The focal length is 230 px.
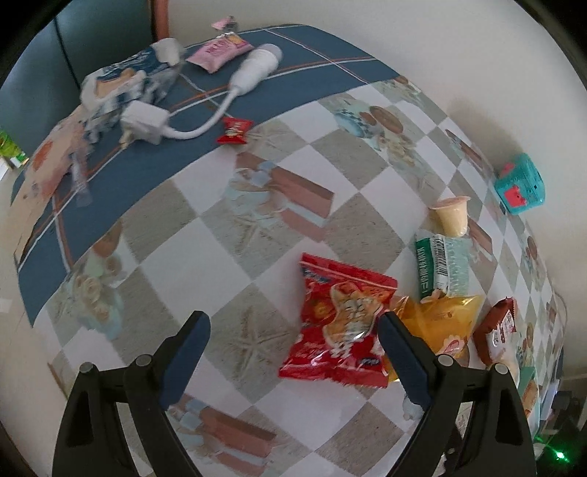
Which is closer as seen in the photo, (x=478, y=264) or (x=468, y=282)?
(x=468, y=282)

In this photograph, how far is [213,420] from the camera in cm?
12.3

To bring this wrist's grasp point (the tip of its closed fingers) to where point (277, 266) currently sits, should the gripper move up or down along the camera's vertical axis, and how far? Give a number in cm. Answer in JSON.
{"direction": "up", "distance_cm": 2.4}

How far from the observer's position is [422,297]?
0.561 feet

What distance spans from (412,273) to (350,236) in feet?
0.225

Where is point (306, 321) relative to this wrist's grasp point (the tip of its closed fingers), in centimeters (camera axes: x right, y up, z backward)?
(0.9, -0.7, -0.1)

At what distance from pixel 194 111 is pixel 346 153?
16.9 centimetres

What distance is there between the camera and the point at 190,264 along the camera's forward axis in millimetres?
152

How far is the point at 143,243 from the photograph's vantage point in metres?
0.149

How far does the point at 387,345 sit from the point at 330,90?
0.963 feet

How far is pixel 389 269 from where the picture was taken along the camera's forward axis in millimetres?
179

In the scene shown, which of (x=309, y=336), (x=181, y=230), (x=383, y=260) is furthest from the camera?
(x=383, y=260)

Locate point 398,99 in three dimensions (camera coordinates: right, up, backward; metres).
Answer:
(0.166, 0.239, -0.266)

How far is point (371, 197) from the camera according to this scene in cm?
19.6

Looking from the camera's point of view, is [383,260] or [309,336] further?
[383,260]

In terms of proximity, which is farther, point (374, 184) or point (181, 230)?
point (374, 184)

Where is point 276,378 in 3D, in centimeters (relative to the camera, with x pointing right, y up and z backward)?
(-1.1, -8.9, -14.1)

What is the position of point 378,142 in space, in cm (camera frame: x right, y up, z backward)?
(9.8, 12.5, -22.2)

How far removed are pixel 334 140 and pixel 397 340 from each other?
0.645 ft

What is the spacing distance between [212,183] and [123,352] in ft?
0.506

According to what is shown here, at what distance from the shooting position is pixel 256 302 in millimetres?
154

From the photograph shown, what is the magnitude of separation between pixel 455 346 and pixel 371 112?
0.901 feet

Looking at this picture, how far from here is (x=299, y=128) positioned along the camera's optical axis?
0.205 metres

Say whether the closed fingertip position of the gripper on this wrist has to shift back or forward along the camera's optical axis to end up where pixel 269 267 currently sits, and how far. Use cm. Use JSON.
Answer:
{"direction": "forward", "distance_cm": 3.2}

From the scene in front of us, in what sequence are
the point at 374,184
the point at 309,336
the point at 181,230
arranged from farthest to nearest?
the point at 374,184 → the point at 181,230 → the point at 309,336

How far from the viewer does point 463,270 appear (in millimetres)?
166

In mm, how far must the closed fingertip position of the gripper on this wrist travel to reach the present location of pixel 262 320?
32
